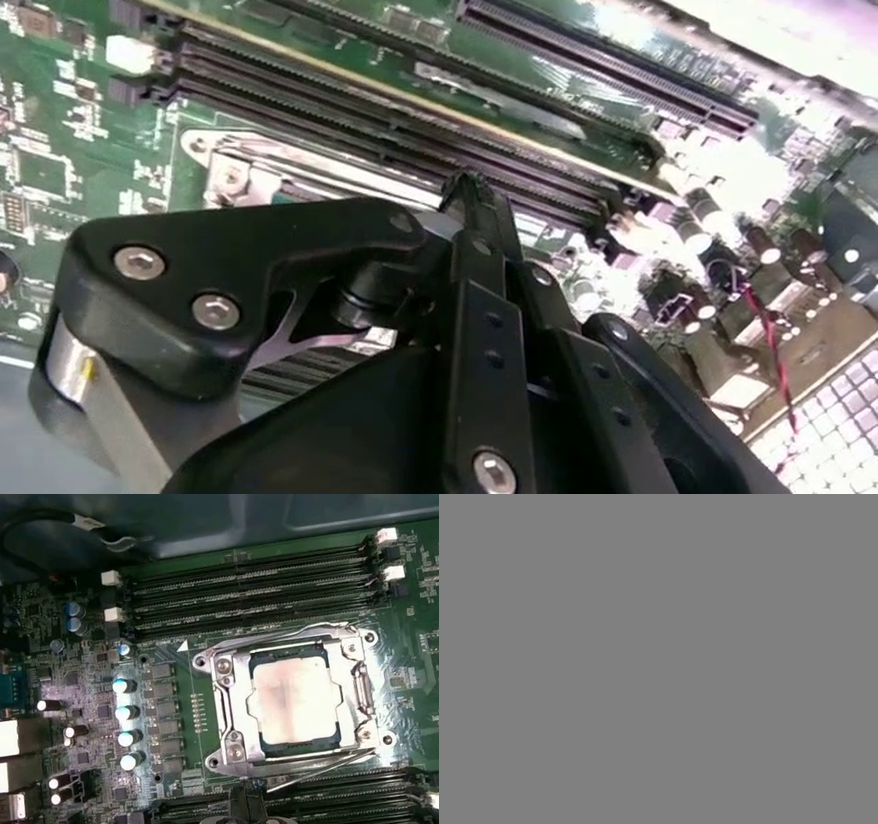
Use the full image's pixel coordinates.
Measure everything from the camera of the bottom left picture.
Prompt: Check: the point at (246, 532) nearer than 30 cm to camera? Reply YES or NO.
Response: YES

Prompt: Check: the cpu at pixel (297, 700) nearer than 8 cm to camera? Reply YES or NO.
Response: NO

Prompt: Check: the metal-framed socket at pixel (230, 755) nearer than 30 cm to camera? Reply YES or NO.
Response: YES

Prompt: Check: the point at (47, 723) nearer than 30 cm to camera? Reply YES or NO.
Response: YES

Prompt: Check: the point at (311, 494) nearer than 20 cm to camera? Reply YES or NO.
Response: YES

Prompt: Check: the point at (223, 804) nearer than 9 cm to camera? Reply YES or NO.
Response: NO

